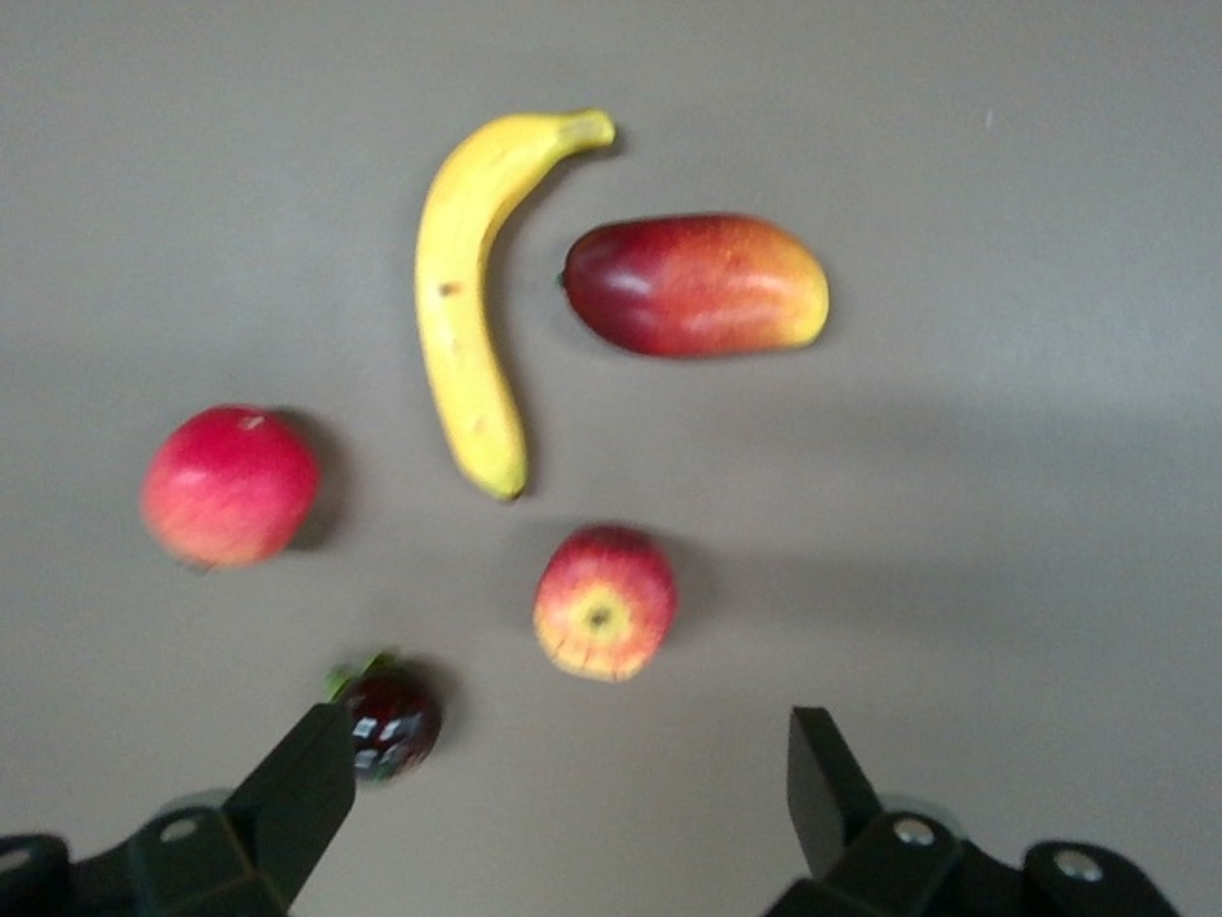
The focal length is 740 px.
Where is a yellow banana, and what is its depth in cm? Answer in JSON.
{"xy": [506, 157], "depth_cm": 34.2}
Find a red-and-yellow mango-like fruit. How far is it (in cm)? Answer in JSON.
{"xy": [694, 285], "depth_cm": 32.0}
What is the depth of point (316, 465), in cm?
38.5
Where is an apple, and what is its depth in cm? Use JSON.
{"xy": [604, 597], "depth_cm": 34.2}
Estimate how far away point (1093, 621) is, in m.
0.38
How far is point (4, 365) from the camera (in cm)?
41.2
